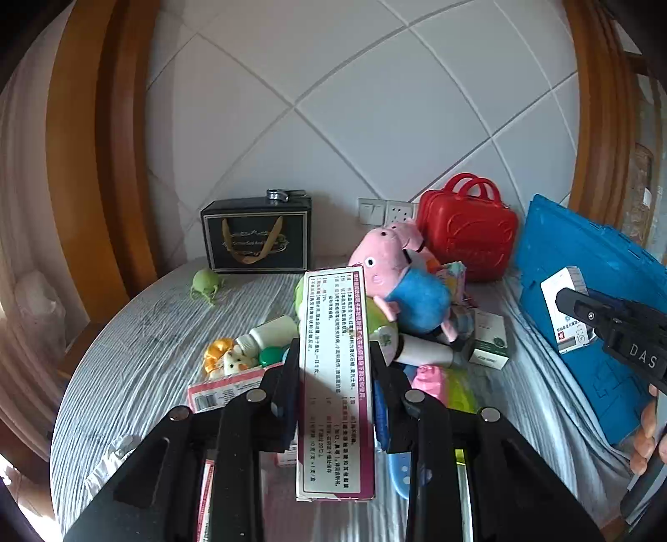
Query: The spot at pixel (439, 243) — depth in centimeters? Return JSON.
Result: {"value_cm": 58.9}
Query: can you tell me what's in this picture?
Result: a black gripper is holding up a long printed box over a table covered in a striped grey cloth, with plush toys, small boxes, a red case and a blue bin around it.
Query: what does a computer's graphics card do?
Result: it processes and renders the images that get shown on the screen.
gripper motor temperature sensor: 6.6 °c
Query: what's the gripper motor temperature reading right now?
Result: the gripper motor temperature reads 6.6 °c.
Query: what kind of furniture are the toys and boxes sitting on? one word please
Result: table
